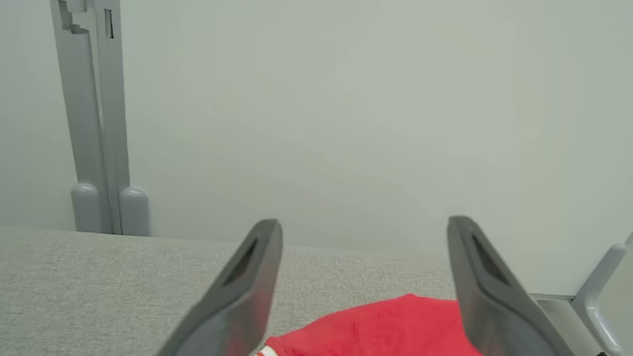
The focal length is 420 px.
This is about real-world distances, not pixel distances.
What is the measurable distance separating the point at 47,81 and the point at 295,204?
0.389 metres

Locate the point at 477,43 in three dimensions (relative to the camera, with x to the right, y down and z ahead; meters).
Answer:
(0.232, -0.194, 0.590)

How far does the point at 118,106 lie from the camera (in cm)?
60.5

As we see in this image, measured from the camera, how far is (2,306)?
0.994 feet

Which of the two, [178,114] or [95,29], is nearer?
[95,29]

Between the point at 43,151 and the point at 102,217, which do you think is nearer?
the point at 43,151

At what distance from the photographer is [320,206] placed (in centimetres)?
71.4

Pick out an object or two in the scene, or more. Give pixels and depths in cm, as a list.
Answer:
- grey metal post [80, 92]: 59.1 cm

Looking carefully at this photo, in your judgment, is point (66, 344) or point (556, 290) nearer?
point (66, 344)

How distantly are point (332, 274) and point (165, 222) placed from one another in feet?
1.343

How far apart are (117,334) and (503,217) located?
2.205ft

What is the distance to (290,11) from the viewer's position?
55.3cm

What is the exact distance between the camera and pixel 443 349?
10.54 inches

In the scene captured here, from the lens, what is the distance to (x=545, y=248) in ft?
2.635

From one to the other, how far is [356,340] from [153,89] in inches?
18.57

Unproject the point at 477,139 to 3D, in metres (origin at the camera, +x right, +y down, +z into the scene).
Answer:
(0.266, -0.063, 0.669)

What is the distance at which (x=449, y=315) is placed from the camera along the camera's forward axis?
289 mm

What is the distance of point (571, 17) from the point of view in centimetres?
57.7
